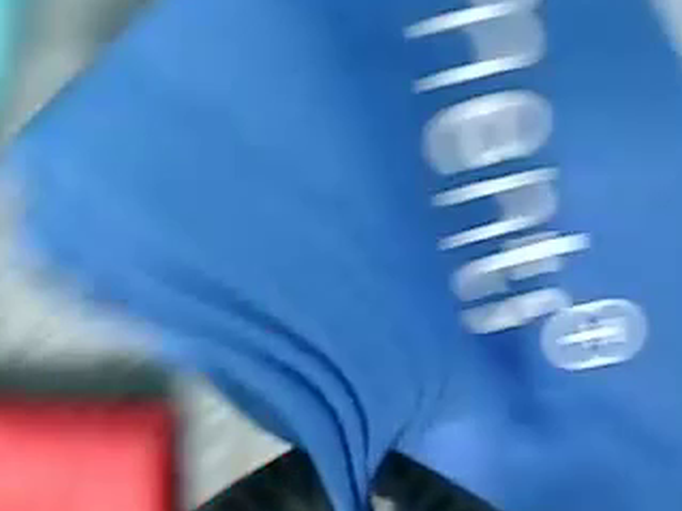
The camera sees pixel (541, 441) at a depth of 160 millimeters.
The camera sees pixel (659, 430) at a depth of 160 millimeters.
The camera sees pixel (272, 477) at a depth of 121 millimeters.
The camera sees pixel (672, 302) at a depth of 152 millimeters.
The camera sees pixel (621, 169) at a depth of 145 millimeters.
